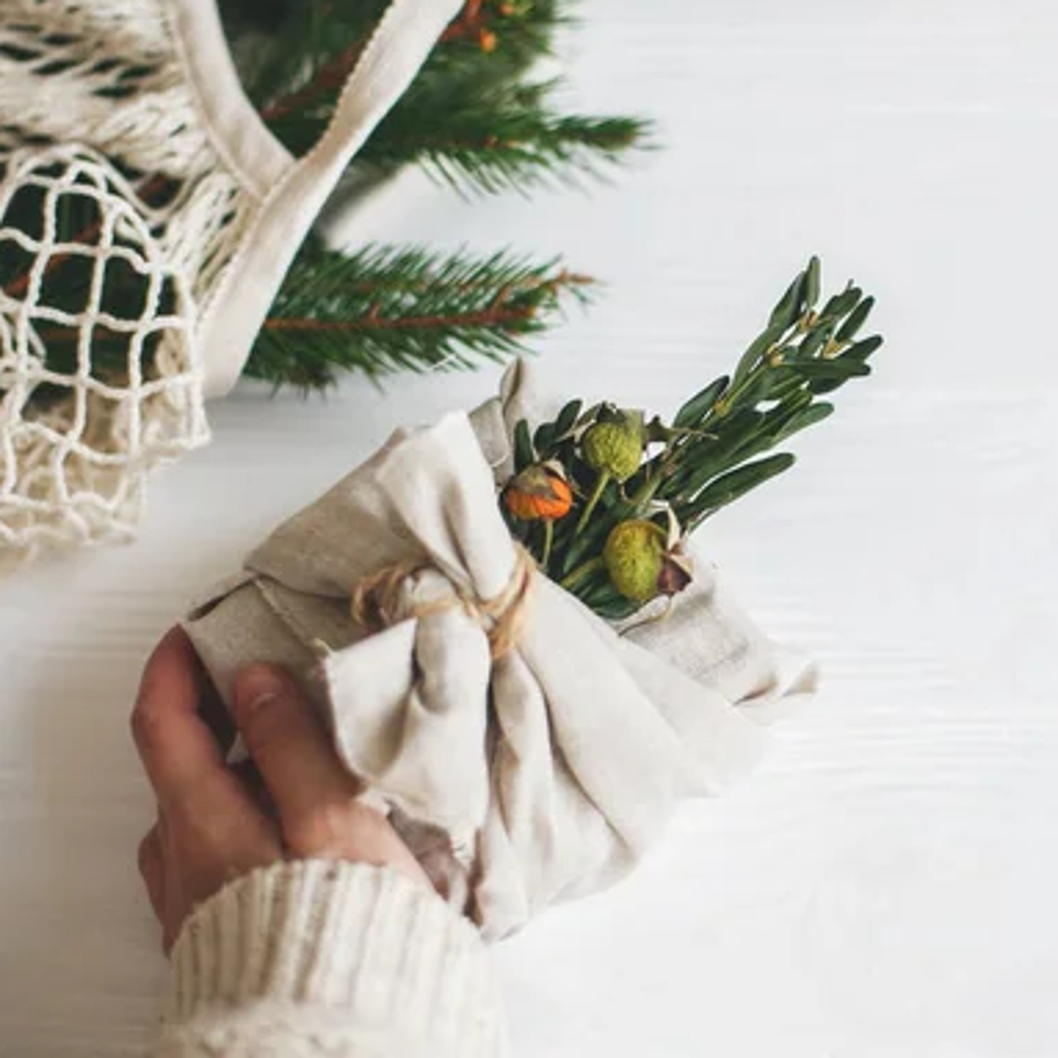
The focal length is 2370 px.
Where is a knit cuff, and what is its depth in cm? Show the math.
Position in the image: (338, 957)
Endpoints: (178, 937), (493, 979)
Apparent size = sqrt((493 - 178)^2 + (979 - 937)^2) = 318 px
Real size ≈ 8.9 cm
Distance = focal length * real size / apparent size = 2370 * 8.9 / 318 = 66.3 cm
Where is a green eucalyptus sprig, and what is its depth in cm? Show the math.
Position in the image: (680, 454)
Endpoints: (537, 559), (871, 310)
Apparent size = sqrt((871 - 537)^2 + (559 - 310)^2) = 417 px
Real size ≈ 12.7 cm
Distance = focal length * real size / apparent size = 2370 * 12.7 / 417 = 72.2 cm
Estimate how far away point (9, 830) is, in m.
0.761
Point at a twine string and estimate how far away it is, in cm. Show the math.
Position in the image: (401, 603)
Endpoints: (352, 595), (526, 606)
Apparent size = sqrt((526 - 352)^2 + (606 - 595)^2) = 174 px
Real size ≈ 5.1 cm
Distance = focal length * real size / apparent size = 2370 * 5.1 / 174 = 69.5 cm
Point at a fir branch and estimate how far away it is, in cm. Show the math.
Position in the image: (404, 313)
Endpoints: (261, 332), (587, 288)
Apparent size = sqrt((587 - 261)^2 + (332 - 288)^2) = 329 px
Real size ≈ 10.9 cm
Distance = focal length * real size / apparent size = 2370 * 10.9 / 329 = 78.5 cm
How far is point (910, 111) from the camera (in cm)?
88.9
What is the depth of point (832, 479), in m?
0.833
